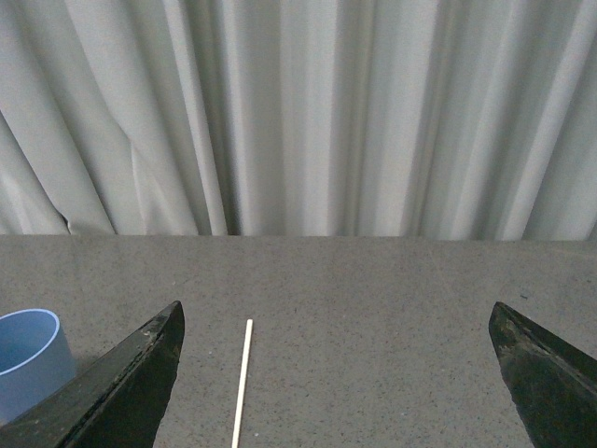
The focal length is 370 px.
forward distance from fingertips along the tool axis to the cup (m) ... 0.137
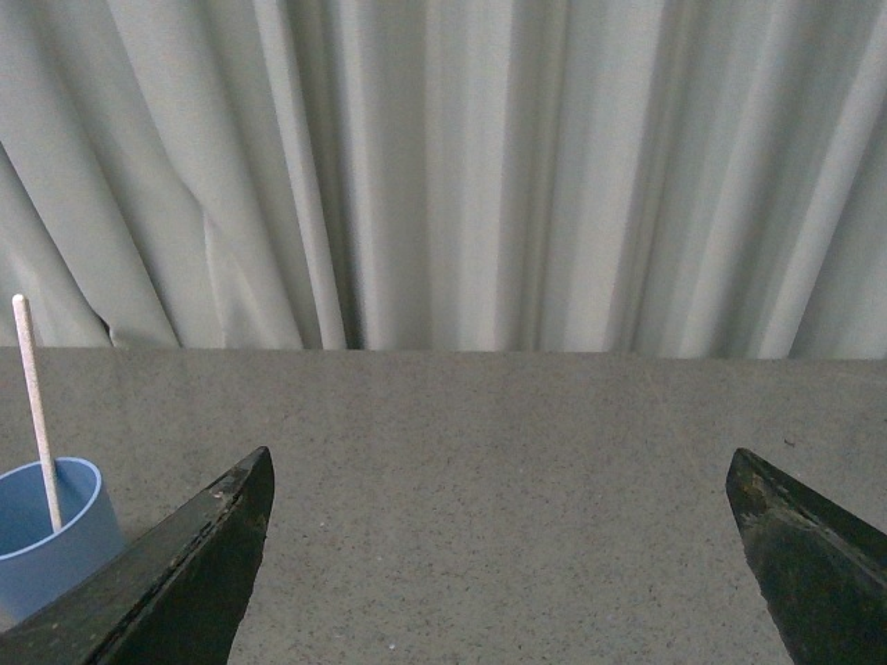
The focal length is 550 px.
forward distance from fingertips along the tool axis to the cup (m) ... 0.126
